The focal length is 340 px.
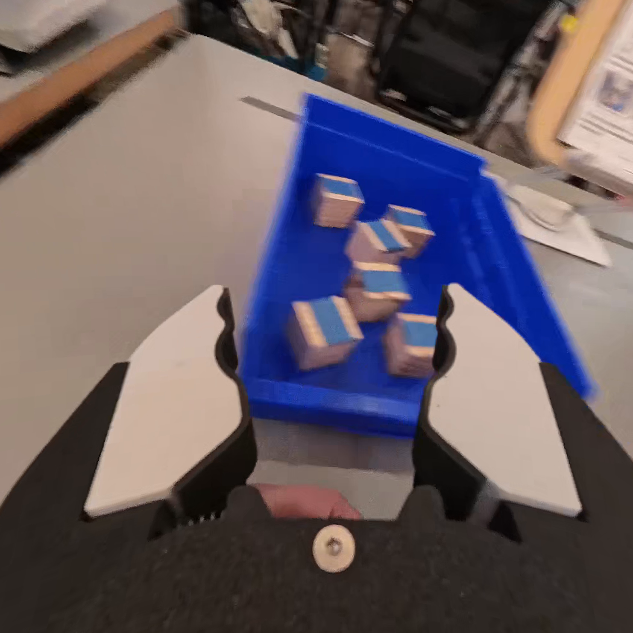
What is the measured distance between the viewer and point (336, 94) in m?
0.609

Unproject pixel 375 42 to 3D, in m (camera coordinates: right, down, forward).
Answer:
(0.255, -1.146, 1.398)

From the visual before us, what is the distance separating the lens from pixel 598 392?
0.348 m

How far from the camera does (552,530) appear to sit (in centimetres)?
5.3

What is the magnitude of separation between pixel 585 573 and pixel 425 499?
24 mm

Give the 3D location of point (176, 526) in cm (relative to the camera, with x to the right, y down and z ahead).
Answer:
(-2.5, 3.8, 6.6)

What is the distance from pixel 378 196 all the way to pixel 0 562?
1.357 ft

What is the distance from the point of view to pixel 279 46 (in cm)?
173.8

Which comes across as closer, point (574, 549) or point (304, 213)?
point (574, 549)

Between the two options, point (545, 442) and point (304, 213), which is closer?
point (545, 442)

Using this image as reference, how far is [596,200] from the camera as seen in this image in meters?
0.677

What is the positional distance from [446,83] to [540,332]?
149.6 centimetres

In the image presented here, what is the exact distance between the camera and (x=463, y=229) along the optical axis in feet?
1.201

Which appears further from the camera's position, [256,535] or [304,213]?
[304,213]

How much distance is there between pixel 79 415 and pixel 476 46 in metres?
1.682

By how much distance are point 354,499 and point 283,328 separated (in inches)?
5.37

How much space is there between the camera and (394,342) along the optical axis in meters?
0.286

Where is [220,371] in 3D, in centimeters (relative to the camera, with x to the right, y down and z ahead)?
(-2.3, 1.3, 8.6)

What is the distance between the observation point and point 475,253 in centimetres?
34.0

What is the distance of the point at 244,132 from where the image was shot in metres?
0.448

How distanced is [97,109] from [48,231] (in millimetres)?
196
